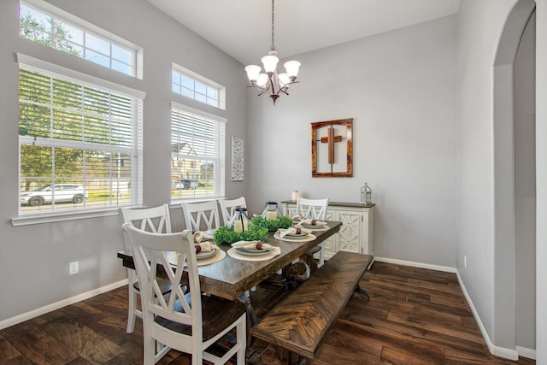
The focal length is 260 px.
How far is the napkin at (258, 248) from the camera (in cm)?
177.3
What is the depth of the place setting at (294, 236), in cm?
218.8
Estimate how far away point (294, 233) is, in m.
2.238
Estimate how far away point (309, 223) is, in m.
2.656
